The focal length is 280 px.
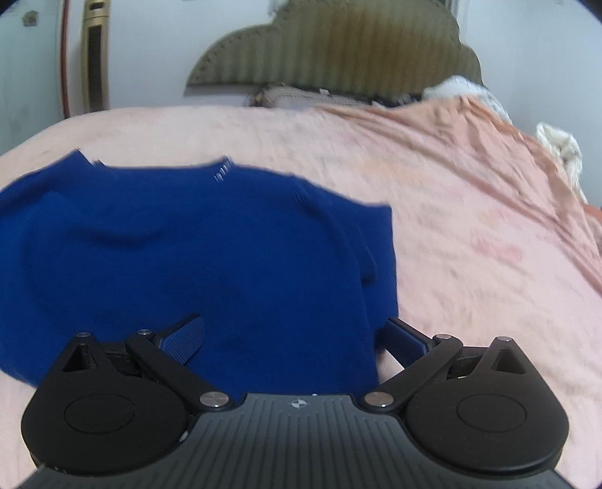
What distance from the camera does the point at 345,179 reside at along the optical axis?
0.33 m

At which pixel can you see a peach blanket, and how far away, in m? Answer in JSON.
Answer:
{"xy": [470, 158], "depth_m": 0.453}

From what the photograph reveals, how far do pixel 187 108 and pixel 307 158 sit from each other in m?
0.41

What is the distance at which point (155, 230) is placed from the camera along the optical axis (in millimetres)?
195

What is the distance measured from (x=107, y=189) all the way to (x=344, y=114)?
53.6 cm

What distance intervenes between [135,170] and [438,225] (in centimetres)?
36.6

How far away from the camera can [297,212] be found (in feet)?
0.76

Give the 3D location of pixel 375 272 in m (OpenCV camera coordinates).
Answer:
(0.054, 0.013, 0.188)

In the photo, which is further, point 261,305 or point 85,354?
point 261,305

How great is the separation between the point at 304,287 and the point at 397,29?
1.67 meters

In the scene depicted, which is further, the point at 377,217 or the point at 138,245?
the point at 377,217

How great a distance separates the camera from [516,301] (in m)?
0.20

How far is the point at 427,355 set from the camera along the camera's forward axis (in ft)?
0.25

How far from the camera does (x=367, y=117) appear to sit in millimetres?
563

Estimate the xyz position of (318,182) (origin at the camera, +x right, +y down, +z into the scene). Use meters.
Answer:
(0.025, -0.082, 0.316)

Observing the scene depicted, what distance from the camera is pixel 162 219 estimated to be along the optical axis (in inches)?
8.11

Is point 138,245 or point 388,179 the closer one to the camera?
point 138,245

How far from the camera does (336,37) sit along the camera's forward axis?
111.8 cm
